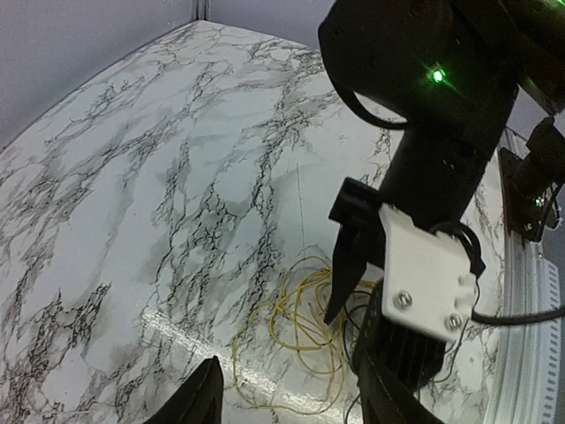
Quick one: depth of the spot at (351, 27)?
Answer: 0.102 m
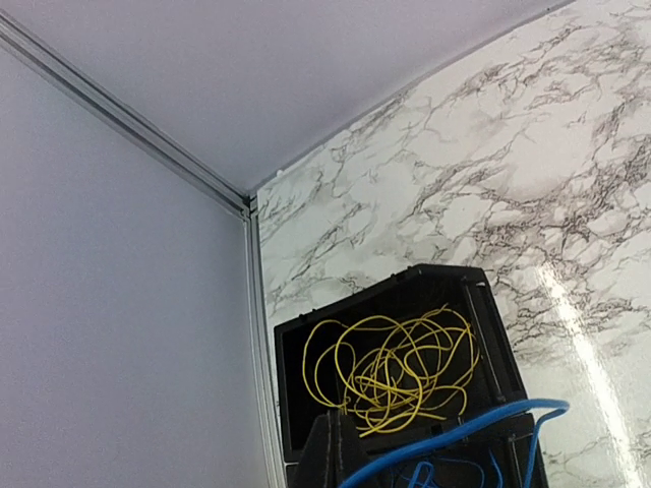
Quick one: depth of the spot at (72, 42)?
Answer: 0.327 m
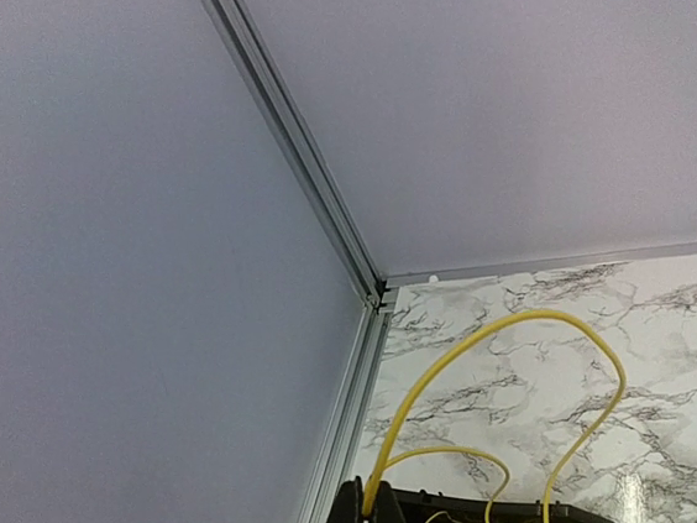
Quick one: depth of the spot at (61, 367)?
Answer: 0.230 m
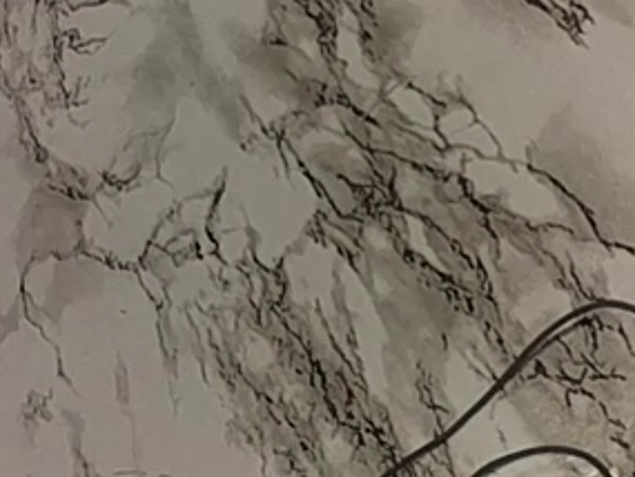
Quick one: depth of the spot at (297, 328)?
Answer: 0.244 m
